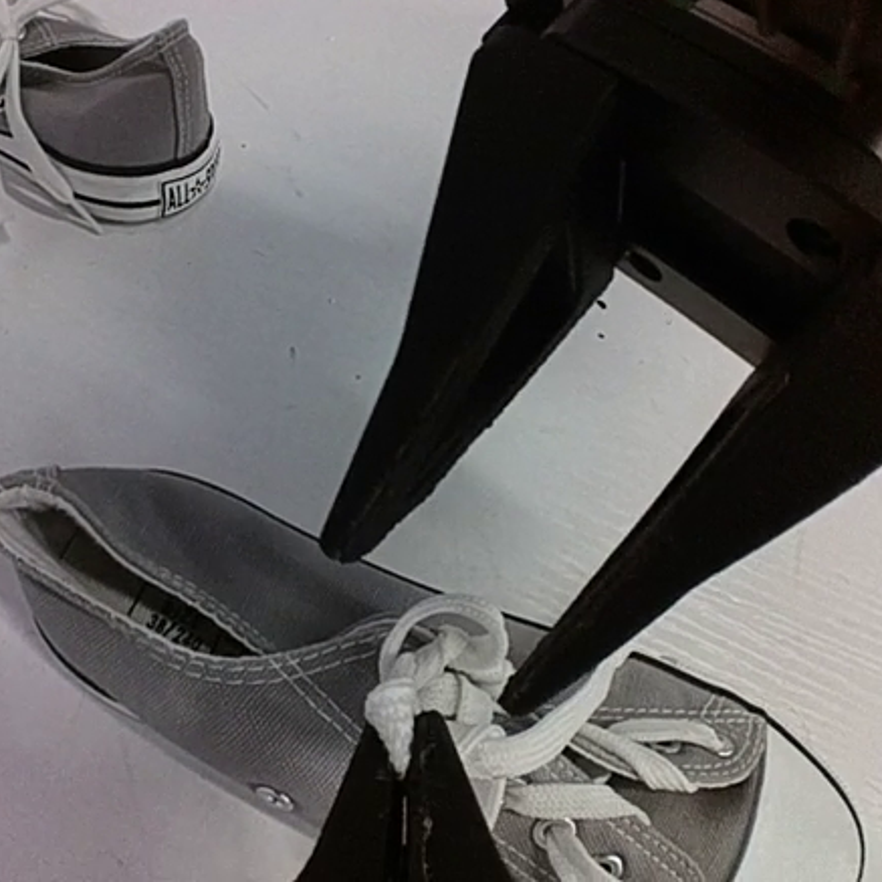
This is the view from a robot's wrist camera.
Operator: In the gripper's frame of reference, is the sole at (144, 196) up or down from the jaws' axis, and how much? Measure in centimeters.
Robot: 4.8cm up
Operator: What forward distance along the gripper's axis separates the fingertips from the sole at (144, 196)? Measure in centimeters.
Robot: 18.6cm
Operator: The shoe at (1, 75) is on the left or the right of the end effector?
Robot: Left
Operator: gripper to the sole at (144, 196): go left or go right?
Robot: Left
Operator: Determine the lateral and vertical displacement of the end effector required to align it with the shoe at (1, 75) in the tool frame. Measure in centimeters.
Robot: 16.0cm to the left / 10.3cm up
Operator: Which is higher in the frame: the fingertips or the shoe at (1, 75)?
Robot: The shoe at (1, 75)
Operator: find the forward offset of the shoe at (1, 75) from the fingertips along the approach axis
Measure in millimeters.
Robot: 183mm
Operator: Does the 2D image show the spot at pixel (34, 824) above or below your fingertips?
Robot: Below
